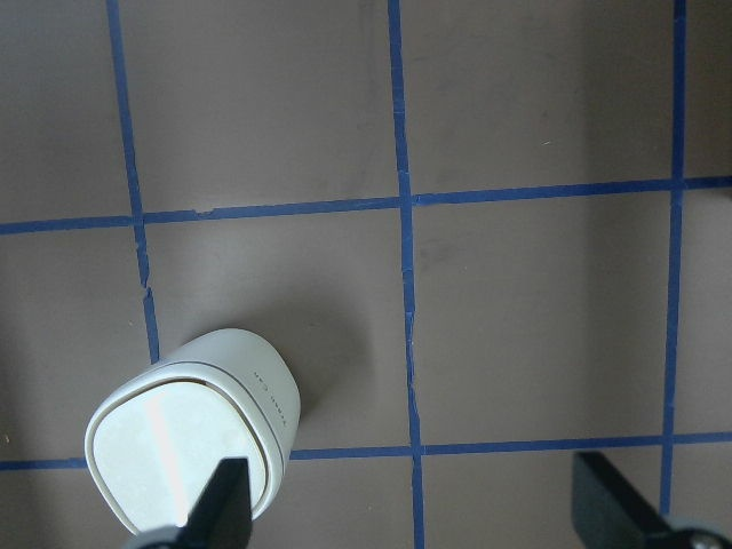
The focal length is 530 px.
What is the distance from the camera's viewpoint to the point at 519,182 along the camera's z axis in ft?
1.52

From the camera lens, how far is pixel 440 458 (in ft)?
1.67

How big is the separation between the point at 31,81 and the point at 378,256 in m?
0.34

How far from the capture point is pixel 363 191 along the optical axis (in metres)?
0.47

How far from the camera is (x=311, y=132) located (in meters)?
0.46

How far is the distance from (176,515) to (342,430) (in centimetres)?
17.1

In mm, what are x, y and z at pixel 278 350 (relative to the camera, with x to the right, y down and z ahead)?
(-89, 75, 499)

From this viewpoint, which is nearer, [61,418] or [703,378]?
[703,378]

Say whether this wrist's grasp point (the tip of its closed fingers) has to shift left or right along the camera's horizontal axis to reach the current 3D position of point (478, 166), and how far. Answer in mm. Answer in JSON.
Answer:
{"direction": "right", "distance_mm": 82}

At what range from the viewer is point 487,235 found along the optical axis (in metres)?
0.47

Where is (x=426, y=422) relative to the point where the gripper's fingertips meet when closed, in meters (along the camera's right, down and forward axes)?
(0.040, 0.085, 0.345)

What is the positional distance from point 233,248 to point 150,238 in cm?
7.8

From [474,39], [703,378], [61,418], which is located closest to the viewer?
[474,39]

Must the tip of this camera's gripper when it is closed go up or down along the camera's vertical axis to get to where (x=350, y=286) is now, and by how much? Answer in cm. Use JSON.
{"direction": "up", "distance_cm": 4.6}

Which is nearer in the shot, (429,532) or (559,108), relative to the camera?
(559,108)

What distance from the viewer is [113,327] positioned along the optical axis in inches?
19.75

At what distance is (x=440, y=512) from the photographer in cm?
52.0

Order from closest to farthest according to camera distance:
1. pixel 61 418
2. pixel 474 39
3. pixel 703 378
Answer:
pixel 474 39, pixel 703 378, pixel 61 418

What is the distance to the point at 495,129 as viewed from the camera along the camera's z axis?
1.499 ft

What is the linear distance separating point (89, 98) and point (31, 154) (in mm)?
76

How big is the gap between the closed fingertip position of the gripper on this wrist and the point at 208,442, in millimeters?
254

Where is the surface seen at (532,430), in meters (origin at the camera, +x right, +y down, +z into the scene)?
(0.152, 0.152, 0.502)

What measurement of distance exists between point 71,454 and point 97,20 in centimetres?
41.2

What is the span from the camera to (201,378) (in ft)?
1.21

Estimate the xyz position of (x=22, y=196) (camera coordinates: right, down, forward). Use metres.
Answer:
(-0.321, -0.068, 0.481)

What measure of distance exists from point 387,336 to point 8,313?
14.26 inches

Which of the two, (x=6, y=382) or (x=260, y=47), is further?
(x=6, y=382)
